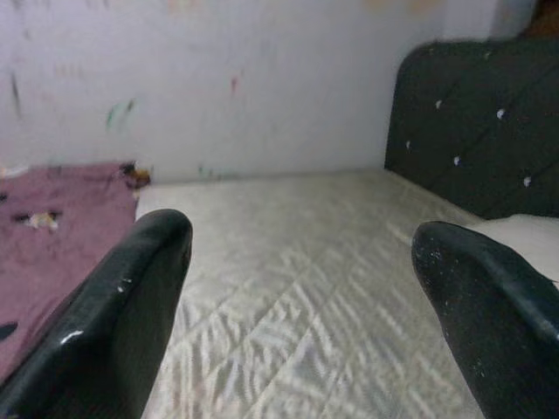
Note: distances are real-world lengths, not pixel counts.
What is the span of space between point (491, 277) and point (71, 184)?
4.525ft

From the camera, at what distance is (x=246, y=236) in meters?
1.040

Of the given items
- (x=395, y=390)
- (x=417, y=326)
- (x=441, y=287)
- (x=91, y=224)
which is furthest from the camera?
(x=91, y=224)

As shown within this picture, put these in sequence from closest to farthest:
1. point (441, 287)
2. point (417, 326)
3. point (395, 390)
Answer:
point (441, 287) → point (395, 390) → point (417, 326)

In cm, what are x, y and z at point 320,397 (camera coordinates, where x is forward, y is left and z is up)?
(56.5, -6.1, -30.0)

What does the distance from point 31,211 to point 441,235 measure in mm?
1240

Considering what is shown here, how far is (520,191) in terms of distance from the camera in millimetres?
1063

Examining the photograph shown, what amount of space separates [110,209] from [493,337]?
120.5 cm

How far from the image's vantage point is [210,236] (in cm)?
103.6

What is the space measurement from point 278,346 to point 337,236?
1.547 ft

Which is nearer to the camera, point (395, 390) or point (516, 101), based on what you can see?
point (395, 390)

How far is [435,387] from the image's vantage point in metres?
0.589

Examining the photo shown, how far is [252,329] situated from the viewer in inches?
27.46

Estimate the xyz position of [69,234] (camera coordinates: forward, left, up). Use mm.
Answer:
(967, 581, -68)

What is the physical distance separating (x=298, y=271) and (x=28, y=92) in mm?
1079

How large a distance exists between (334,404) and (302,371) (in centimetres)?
7.9

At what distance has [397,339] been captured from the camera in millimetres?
688

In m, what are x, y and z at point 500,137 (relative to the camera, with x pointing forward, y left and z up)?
(1.107, -0.683, 0.225)

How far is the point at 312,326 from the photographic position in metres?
0.710

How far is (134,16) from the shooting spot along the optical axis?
119.1cm

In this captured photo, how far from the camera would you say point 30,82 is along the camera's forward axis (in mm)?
1171

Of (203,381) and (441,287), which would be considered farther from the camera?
(203,381)

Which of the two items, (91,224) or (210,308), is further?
(91,224)
